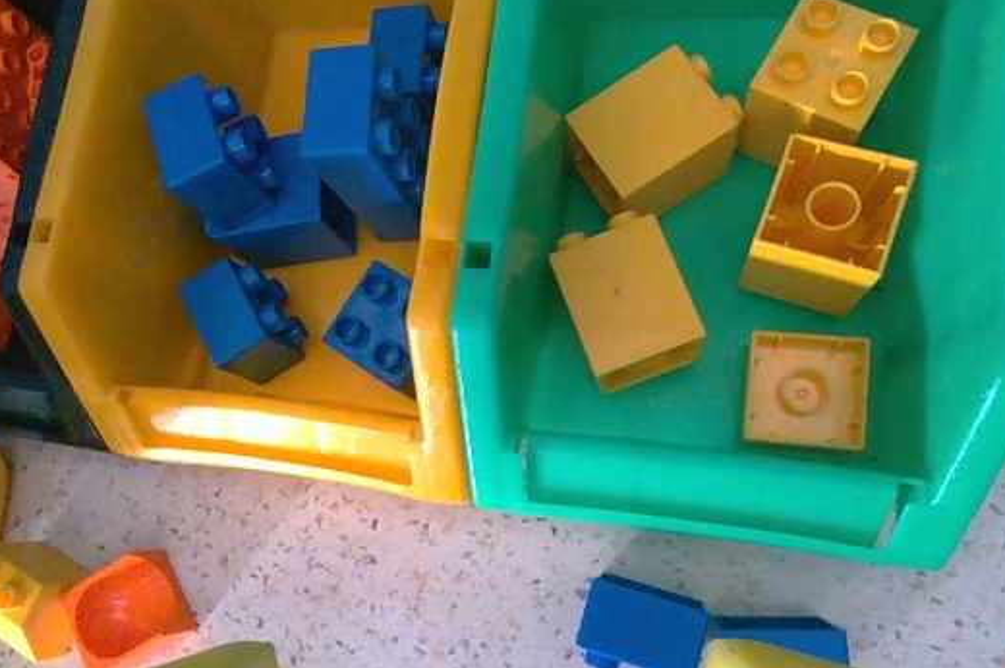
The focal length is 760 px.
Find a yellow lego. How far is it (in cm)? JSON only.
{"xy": [654, 139], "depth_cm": 21.3}
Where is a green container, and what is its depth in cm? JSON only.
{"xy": [959, 319], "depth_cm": 16.5}
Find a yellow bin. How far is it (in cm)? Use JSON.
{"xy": [232, 6], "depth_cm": 26.0}
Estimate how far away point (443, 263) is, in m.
0.175
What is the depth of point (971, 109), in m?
0.169
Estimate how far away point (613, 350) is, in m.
0.205
